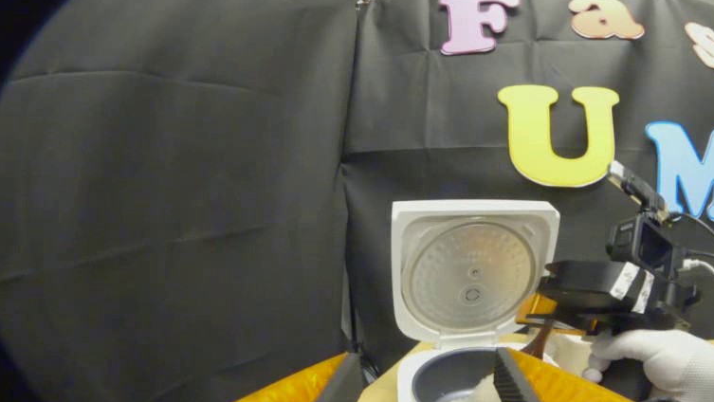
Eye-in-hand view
[INFO] point (631, 278) camera distance: 11.5 centimetres
[INFO] point (458, 372) distance from viewpoint: 40.2 centimetres
[INFO] sensor-to-point (286, 268) distance: 83.9 centimetres
[INFO] point (211, 34) distance to camera: 66.8 centimetres
[INFO] point (211, 34)–point (631, 278) distance: 100.1 centimetres
